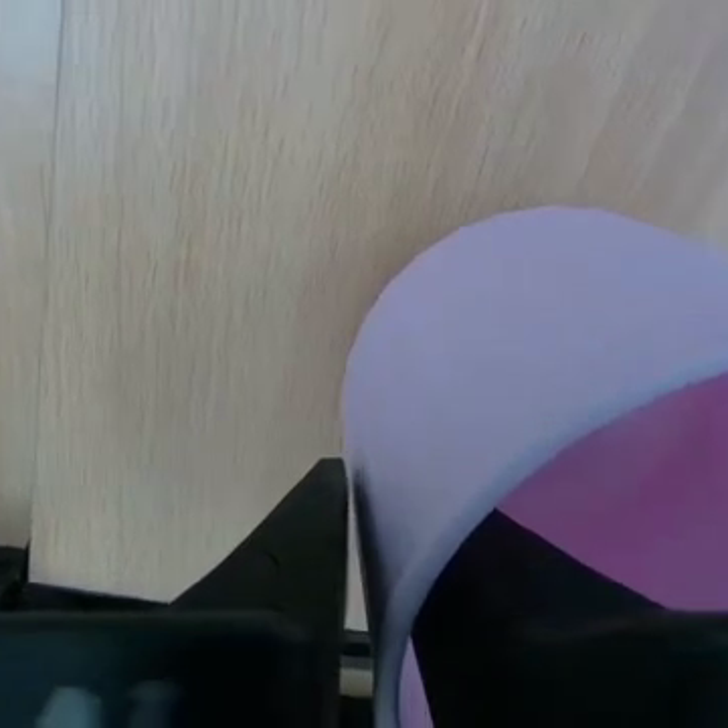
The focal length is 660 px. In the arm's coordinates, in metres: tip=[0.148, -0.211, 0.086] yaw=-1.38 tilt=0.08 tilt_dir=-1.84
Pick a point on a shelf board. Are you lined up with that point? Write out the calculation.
Shelf board: pixel (158, 243)
Going straight down, the gripper lands at: (330, 361)
Gap right in the image: about -0.039 m
Gap up in the image: about 0.030 m
Image right, in the arm's axes = (cos(yaw), sin(yaw)) = (cos(-1.38), sin(-1.38)) = (0.190, -0.982)
Image up, in the arm's axes = (-sin(yaw), cos(yaw)) = (0.982, 0.190)
Move = gap right * image right + gap up * image up = -0.039 * (0.190, -0.982) + 0.030 * (0.982, 0.190) = (0.022, 0.044) m
New position = tip + move = (0.148, -0.211) + (0.022, 0.044) = (0.170, -0.167) m
Distance to move = sqrt(0.022^2 + 0.044^2) = 0.049 m
Lined up (within 0.02 m)? 0.049 >= 0.02, so no
